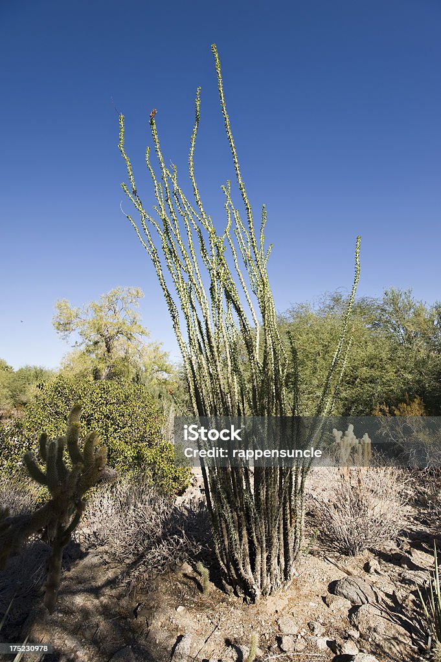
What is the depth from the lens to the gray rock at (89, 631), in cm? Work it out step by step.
Edges: (92, 621), (92, 641)
Physical span across the line of sight ≈ 12.5 cm
Span in pixels = 641 - 621 = 20 px
Focal length ≈ 400 px
Depth = focal length × physical span / span in pixels = 400 × 12.5 / 20 = 250.0 cm
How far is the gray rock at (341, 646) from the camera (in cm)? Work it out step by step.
Edges: (329, 647), (358, 648)
Physical span across the line of sight ≈ 16.3 cm
Span in pixels = √((358 - 329)² + (648 - 647)²) = 29 px
Depth = focal length × physical span / span in pixels = 400 × 16.3 / 29 = 224.8 cm
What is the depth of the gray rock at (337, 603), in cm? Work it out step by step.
Edges: (324, 599), (351, 606)
Physical span across the line of sight ≈ 19.0 cm
Span in pixels = √((351 - 324)² + (606 - 599)²) = 28 px
Depth = focal length × physical span / span in pixels = 400 × 19.0 / 28 = 271.4 cm
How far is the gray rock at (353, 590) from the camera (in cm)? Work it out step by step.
Edges: (336, 580), (376, 602)
Physical span across the line of sight ≈ 31.2 cm
Span in pixels = √((376 - 336)² + (602 - 580)²) = 46 px
Depth = focal length × physical span / span in pixels = 400 × 31.2 / 46 = 271.3 cm
